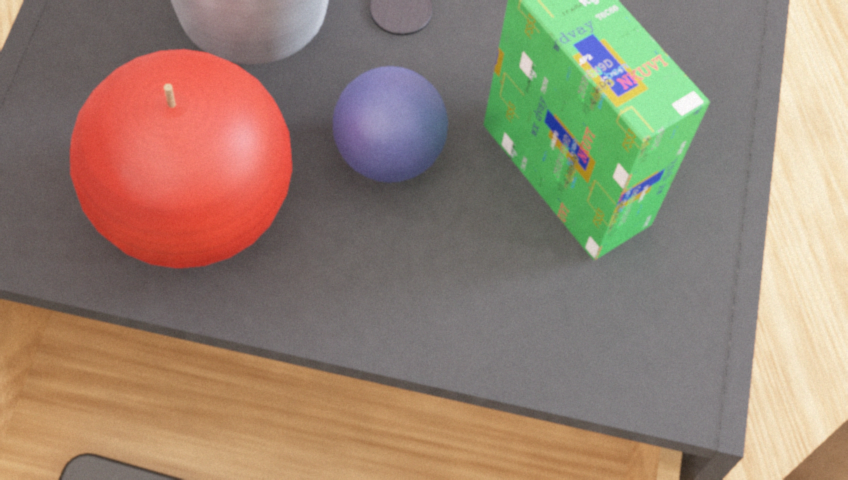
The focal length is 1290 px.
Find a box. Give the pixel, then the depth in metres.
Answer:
(591, 114), 0.425 metres

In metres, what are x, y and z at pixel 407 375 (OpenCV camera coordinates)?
(-0.006, 0.048, 0.456)

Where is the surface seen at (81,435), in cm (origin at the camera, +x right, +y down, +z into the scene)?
(-14.3, 8.2, 54.0)

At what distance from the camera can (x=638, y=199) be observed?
1.483 feet

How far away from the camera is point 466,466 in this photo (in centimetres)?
54.4

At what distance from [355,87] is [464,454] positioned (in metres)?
0.172

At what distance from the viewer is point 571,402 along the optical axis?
455 millimetres

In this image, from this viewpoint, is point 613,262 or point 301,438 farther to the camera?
point 301,438

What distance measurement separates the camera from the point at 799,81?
78.6 cm

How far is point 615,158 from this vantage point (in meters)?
0.426

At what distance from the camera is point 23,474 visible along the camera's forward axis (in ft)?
1.741

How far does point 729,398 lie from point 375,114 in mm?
161

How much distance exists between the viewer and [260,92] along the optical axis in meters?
0.438

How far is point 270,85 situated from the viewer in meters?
0.507

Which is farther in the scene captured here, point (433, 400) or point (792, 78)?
point (792, 78)

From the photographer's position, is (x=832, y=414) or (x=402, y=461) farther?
(x=832, y=414)

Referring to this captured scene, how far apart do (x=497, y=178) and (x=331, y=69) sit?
3.17 inches

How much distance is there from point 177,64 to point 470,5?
148mm
